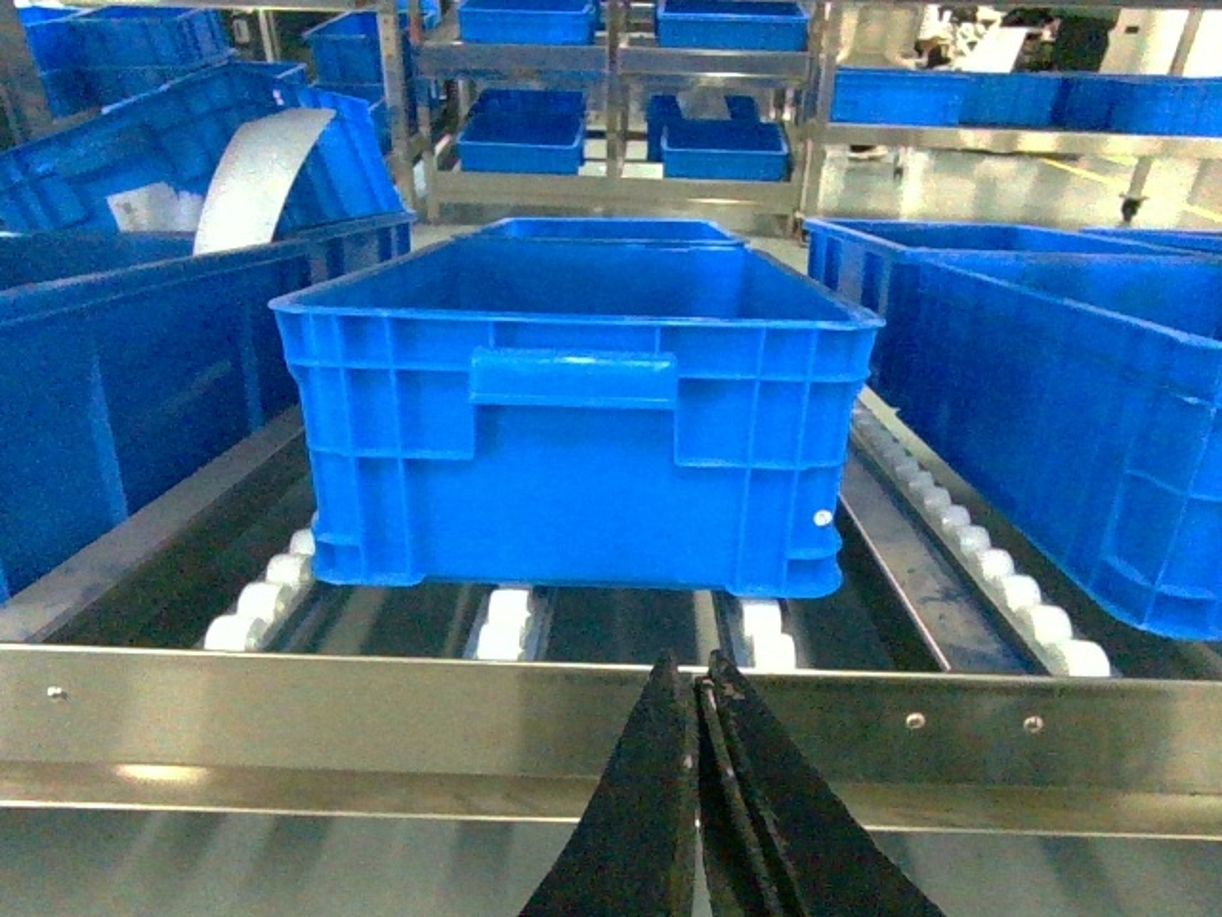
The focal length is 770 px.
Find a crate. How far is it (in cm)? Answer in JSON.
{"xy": [575, 423], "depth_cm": 40.6}
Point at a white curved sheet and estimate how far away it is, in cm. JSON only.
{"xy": [258, 172], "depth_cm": 71.1}
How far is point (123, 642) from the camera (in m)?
0.421
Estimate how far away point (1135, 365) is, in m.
0.418
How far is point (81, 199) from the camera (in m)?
0.793
